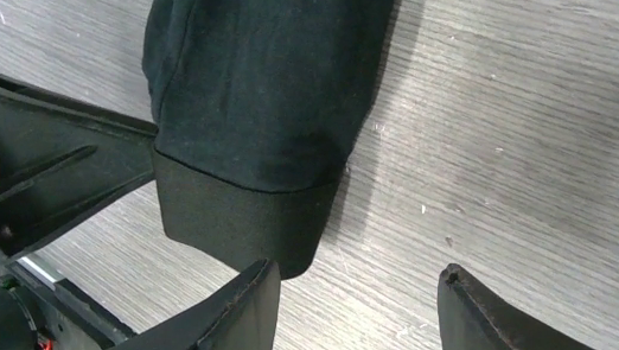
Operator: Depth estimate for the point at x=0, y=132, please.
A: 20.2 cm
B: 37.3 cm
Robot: A
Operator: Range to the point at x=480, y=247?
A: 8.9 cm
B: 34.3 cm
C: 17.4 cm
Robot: C
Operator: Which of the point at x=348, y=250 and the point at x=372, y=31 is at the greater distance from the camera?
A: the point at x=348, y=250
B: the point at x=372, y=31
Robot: A
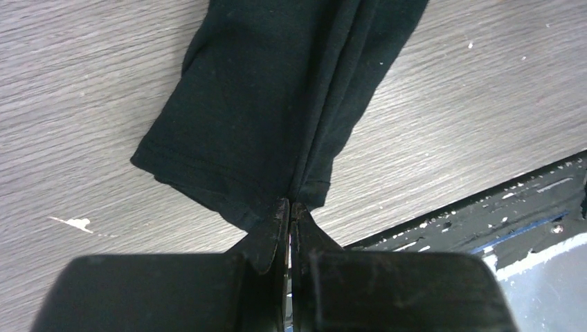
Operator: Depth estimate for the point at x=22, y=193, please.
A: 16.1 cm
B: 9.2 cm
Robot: A
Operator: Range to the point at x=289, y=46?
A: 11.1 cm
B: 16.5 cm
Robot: B
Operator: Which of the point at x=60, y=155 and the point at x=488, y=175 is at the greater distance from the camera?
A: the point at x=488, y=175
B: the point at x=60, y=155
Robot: A
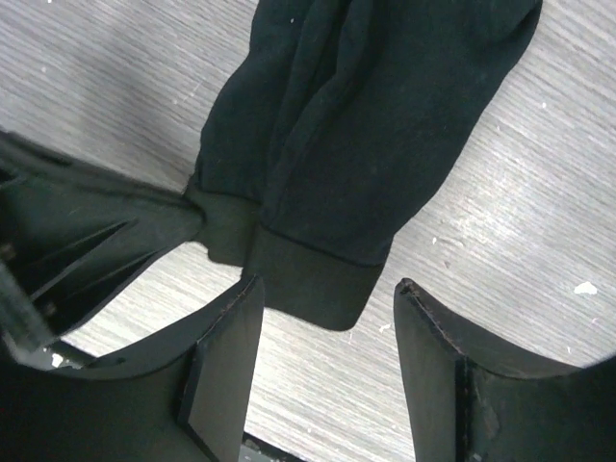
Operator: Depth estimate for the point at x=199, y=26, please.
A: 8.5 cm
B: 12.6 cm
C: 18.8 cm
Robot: C
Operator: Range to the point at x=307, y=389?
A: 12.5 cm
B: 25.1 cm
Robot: B
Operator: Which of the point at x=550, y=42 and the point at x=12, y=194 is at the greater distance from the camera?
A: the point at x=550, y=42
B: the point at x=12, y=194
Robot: A
